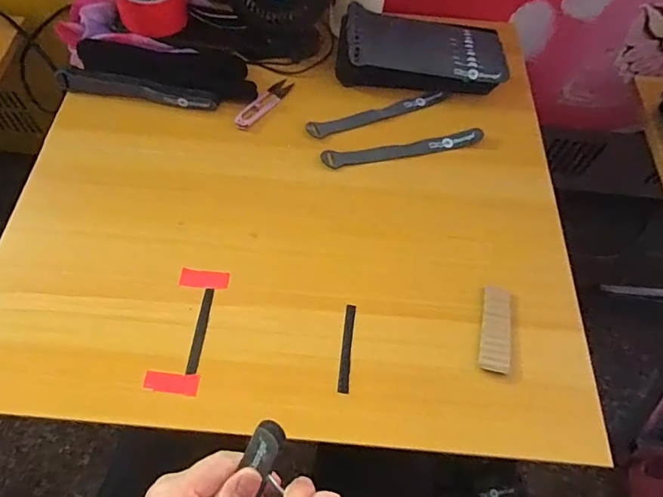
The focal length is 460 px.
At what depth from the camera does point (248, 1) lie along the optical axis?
58.0 centimetres

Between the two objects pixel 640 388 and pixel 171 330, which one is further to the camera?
pixel 640 388

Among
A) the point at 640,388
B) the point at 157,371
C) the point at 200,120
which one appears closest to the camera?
the point at 157,371

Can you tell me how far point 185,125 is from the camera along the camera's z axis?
54.1cm

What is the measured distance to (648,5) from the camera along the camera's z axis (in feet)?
2.170

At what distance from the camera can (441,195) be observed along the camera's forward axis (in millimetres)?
519

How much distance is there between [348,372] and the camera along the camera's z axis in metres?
0.423

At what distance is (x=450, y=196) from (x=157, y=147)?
1.103 feet

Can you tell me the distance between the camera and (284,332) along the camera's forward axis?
0.442 m

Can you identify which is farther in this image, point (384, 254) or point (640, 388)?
point (640, 388)

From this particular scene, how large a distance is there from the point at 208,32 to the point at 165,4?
0.200ft

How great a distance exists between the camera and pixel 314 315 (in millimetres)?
451

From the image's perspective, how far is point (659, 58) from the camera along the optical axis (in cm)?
73.1

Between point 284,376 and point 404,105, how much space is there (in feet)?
1.222

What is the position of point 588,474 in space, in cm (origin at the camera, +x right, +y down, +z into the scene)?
(50.2, 44.4, 92.7)

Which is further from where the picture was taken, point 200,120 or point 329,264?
point 200,120

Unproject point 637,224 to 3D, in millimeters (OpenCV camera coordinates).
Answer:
(702, -56, 1092)

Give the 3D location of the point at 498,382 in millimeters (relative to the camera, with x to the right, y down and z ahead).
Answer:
(152, 123, 427)

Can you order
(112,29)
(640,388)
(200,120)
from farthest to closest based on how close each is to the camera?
(640,388), (112,29), (200,120)

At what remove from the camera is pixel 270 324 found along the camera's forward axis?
0.444 meters

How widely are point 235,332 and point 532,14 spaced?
2.024 ft

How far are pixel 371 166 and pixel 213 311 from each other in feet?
0.810

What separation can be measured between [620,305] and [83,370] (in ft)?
3.590
